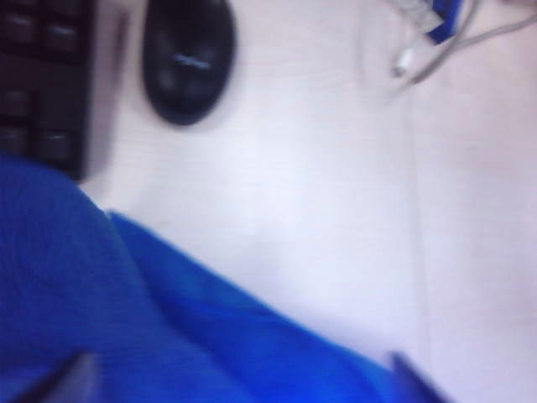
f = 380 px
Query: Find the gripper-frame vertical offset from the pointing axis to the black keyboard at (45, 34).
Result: 60 mm up.
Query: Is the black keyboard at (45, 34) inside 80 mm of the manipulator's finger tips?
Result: No.
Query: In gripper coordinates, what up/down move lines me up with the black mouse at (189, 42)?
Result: 51 mm up.
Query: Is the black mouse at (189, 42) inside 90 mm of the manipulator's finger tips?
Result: No.
